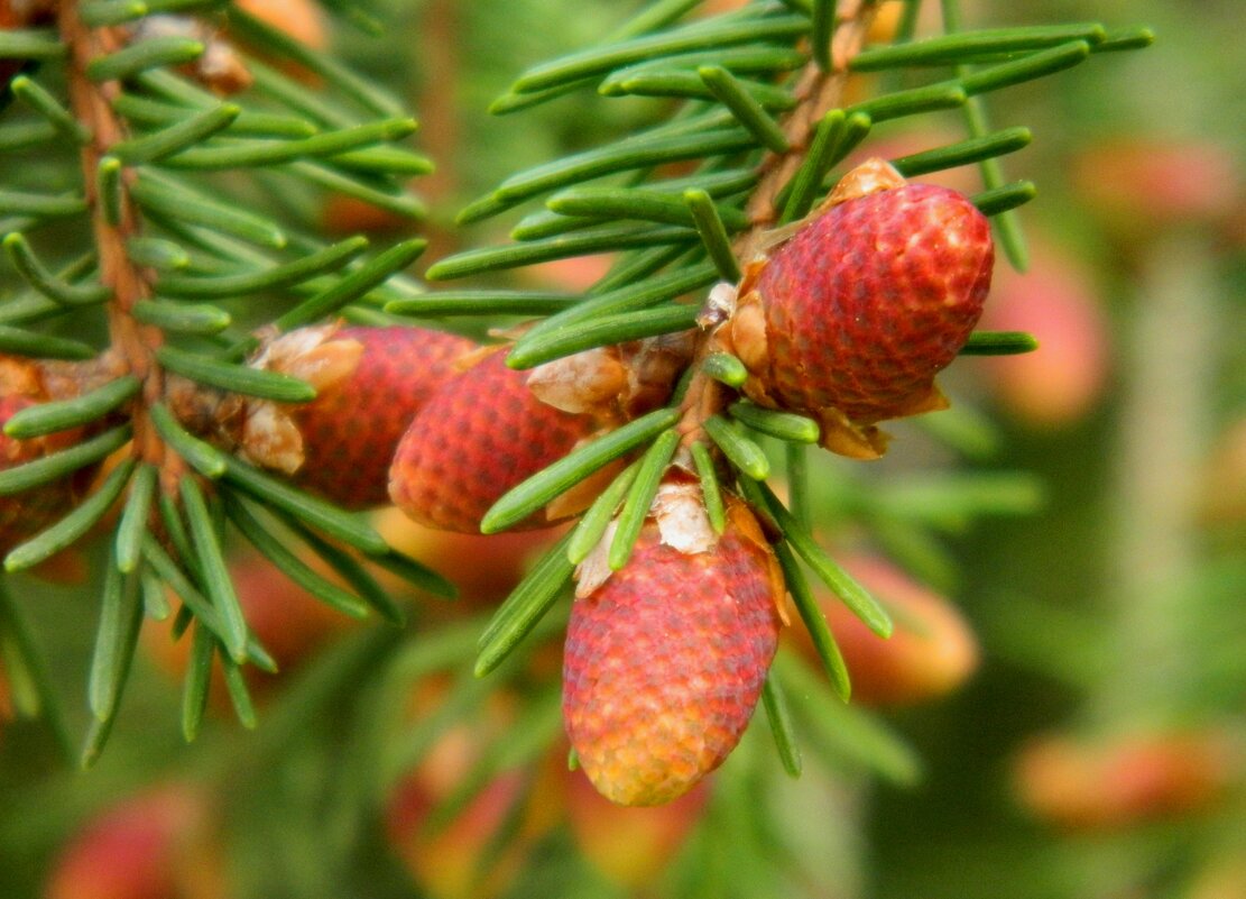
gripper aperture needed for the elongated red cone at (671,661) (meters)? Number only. 0.012
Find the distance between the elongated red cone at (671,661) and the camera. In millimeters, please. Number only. 130
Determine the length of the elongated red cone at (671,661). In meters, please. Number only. 0.019
